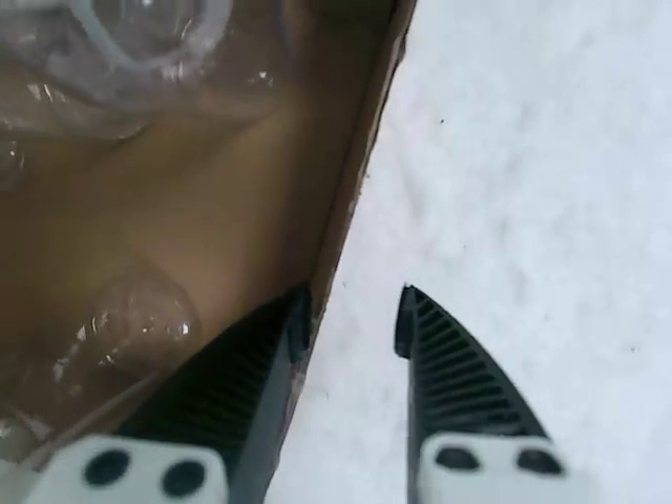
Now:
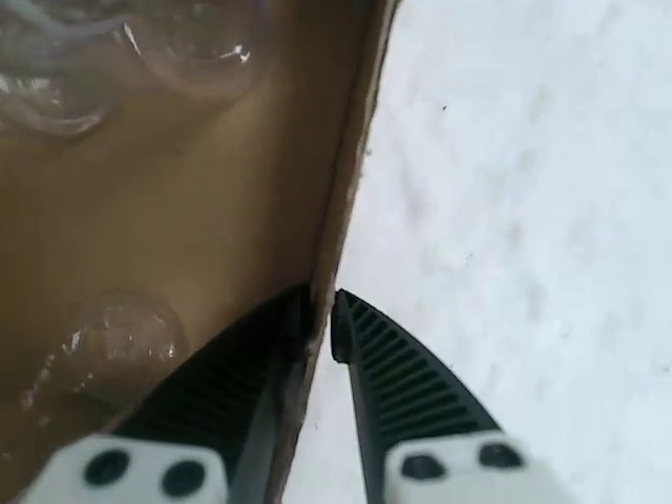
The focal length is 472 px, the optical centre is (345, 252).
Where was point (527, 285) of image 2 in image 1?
[515, 273]
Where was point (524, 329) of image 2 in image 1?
[512, 312]
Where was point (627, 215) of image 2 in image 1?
[603, 213]
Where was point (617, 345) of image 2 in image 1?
[595, 328]
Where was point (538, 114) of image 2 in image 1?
[525, 124]
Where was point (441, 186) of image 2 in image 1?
[440, 186]
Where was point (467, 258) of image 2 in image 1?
[463, 250]
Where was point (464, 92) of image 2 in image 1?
[461, 105]
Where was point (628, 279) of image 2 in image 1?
[604, 269]
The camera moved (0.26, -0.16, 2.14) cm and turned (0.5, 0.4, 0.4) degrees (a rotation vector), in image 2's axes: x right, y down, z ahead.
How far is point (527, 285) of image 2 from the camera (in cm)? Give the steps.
Match in image 1: (515, 273)
Lens distortion: small
Without the rotation = (515, 273) rotated by (-0.5, -0.4, -0.4) degrees = (512, 276)
Shift in x = 512 - 527 = -15 px
Pixels from centre = 512 - 345 = 167 px
Depth = (focal length · move right - pixels from centre · move ahead) / shift = (472 · 0.26 - 167 · 2.14) / (-15) = (122.72 - 357.38) / (-15) = -234.66 / (-15) = 15.6 cm
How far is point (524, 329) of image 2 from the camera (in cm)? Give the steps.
Match in image 1: (512, 312)
Lens distortion: small
Without the rotation = (512, 312) rotated by (-0.5, -0.4, -0.4) degrees = (509, 315)
Shift in x = 509 - 524 = -15 px
Pixels from centre = 509 - 345 = 164 px
Depth = (focal length · move right - pixels from centre · move ahead) / shift = (472 · 0.26 - 164 · 2.14) / (-15) = (122.72 - 350.96) / (-15) = -228.24 / (-15) = 15.2 cm
